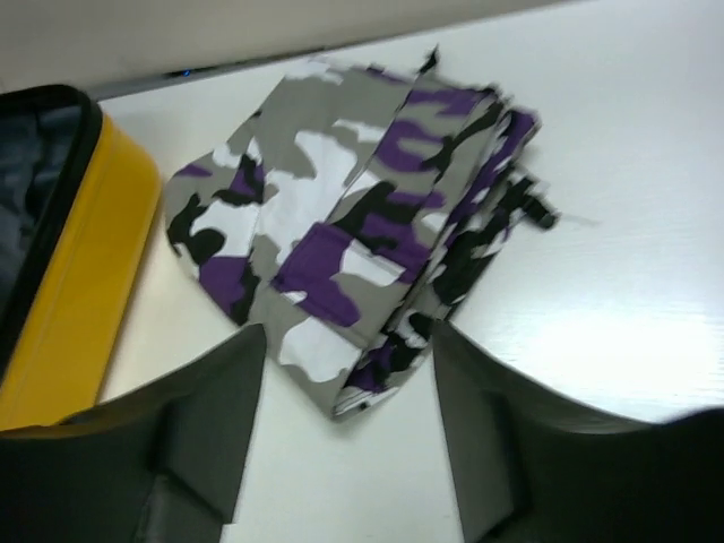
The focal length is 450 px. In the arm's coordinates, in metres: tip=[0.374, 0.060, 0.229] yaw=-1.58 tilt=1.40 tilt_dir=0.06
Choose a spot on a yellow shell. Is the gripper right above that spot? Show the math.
Yellow shell: at (79, 260)
Where the gripper would land: (451, 432)
Error right in the image ≈ -0.297 m
Error up in the image ≈ 0.147 m
Image right, in the arm's axes = (cos(yaw), sin(yaw)) = (cos(-1.58), sin(-1.58)) = (-0.009, -1.000)
Image up, in the arm's axes = (-sin(yaw), cos(yaw)) = (1.000, -0.009)
Move = error right × image right + error up × image up = -0.297 × (-0.009, -1.000) + 0.147 × (1.000, -0.009) = (0.150, 0.296) m
Goal = tip + move = (0.374, 0.060) + (0.150, 0.296) = (0.524, 0.356) m
Distance to move = √(0.150² + 0.296²) = 0.332 m
Lined up (within 0.02 m)? 0.332 ≥ 0.02, so no
